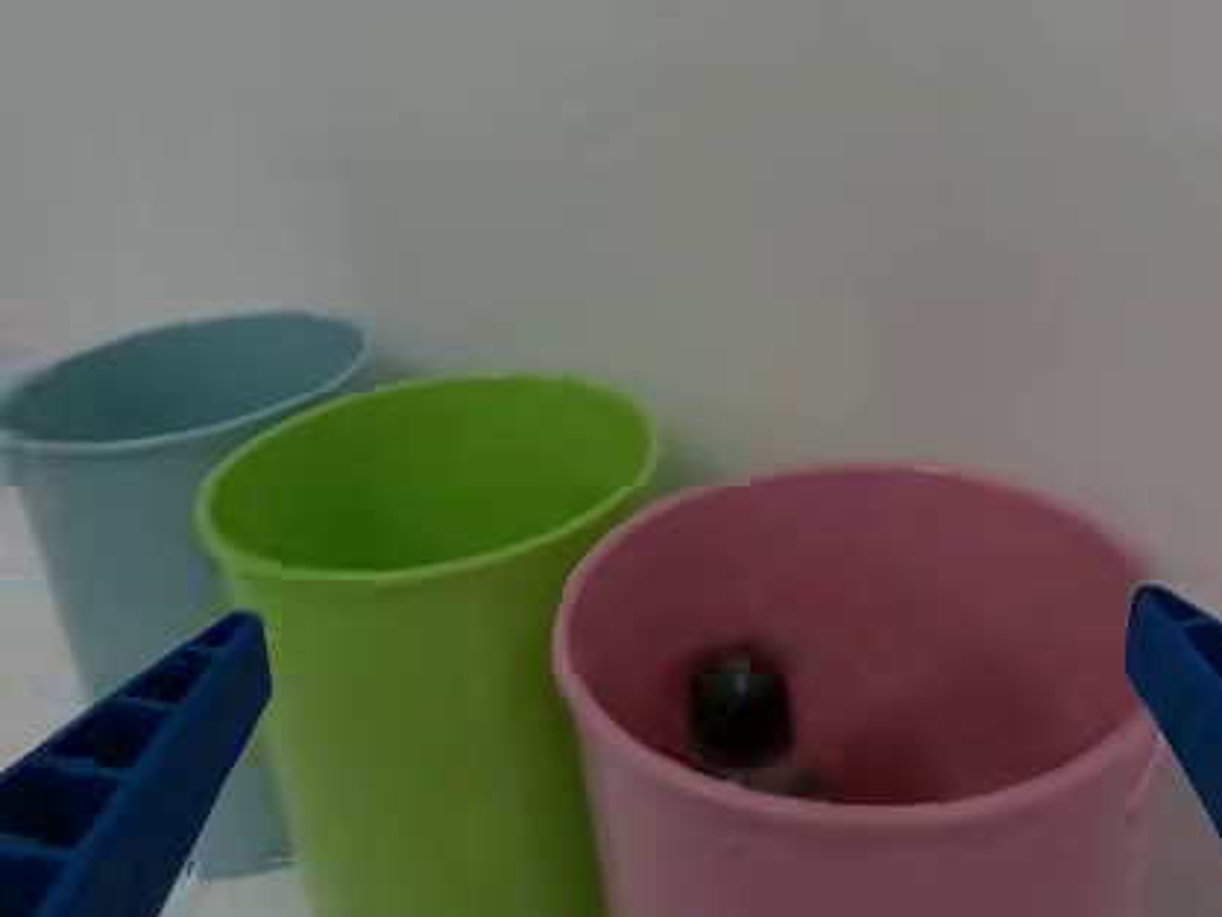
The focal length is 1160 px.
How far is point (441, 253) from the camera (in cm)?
54.9
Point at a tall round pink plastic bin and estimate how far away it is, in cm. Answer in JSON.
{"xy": [880, 915], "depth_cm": 24.6}
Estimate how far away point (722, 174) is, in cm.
43.4
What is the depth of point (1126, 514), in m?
0.37
